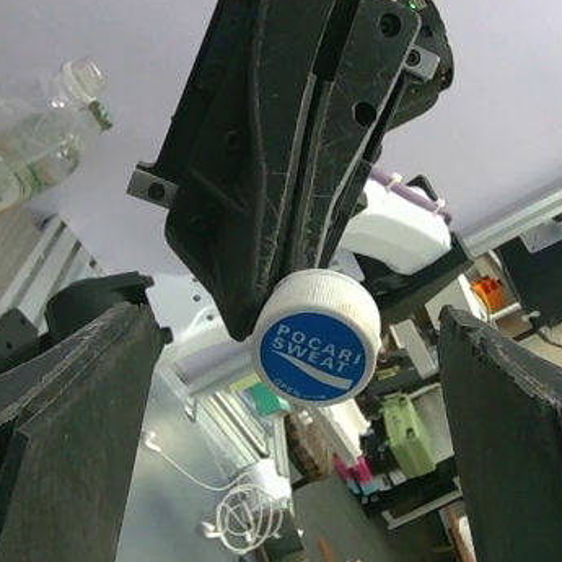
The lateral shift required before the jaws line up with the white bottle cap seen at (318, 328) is 0.6 cm right.
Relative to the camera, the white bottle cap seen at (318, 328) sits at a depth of 14.4 cm.
